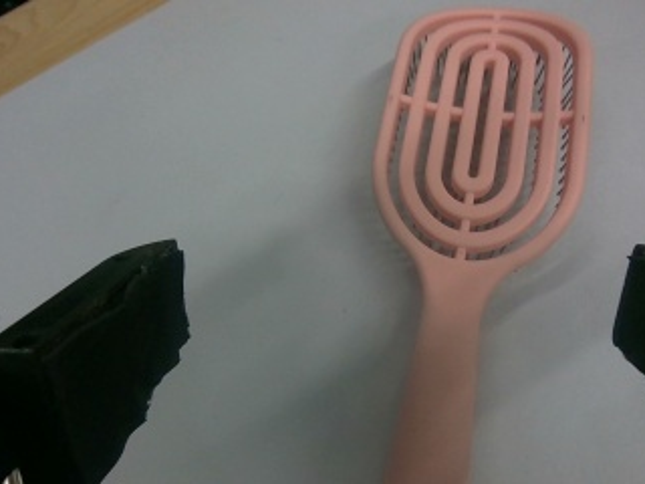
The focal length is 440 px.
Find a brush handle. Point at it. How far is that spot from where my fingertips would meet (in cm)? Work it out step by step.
Where the fingertips would meet: pixel (396, 271), depth ≈ 11.4 cm
Brush handle: pixel (432, 448), depth ≈ 13.1 cm
Forward = object depth - fingertip depth = 13.1 - 11.4 = 1.7 cm
Right of the fingertips ≈ 1.2 cm
Down from the fingertips ≈ 5.4 cm
Distance = sqrt(forward^2 + right^2 + down^2) = sqrt(1.7^2 + 1.2^2 + 5.4^2) = 5.8 cm
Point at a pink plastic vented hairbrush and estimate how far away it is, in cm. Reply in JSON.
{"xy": [482, 156], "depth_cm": 15.4}
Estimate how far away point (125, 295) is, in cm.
7.0
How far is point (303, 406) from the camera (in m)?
0.167
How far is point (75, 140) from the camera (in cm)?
22.6
